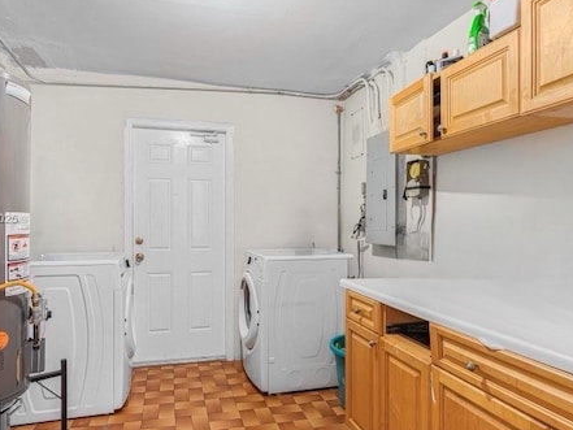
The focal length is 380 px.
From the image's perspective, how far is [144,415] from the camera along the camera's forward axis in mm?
2318

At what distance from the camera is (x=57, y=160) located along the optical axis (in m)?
2.86

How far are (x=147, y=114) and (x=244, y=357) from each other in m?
2.13

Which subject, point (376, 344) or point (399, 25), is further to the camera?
point (399, 25)

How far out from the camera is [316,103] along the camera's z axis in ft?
11.6

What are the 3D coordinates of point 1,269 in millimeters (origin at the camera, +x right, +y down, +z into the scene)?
(-1214, 232, 1537)

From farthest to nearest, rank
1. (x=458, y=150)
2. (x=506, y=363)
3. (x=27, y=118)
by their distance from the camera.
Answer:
1. (x=458, y=150)
2. (x=27, y=118)
3. (x=506, y=363)

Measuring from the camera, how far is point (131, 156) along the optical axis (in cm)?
304

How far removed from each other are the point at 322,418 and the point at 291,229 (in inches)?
62.3

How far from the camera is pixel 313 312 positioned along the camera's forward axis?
8.96ft

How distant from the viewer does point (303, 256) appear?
275cm

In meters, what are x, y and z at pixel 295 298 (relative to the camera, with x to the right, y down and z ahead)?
(0.06, 0.59, 2.69)

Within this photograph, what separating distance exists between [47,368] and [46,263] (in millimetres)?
638

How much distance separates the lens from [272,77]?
3074 mm

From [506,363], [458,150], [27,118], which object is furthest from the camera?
[458,150]

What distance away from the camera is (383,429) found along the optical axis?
1709mm

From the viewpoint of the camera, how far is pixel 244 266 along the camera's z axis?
10.7 feet

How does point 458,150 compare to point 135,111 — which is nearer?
point 458,150

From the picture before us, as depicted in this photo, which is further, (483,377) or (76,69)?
(76,69)

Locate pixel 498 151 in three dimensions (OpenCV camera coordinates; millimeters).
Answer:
(995, -301, 1864)

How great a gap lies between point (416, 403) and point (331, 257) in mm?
1356

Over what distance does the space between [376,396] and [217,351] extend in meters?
1.86

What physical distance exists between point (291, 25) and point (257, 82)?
0.94 metres
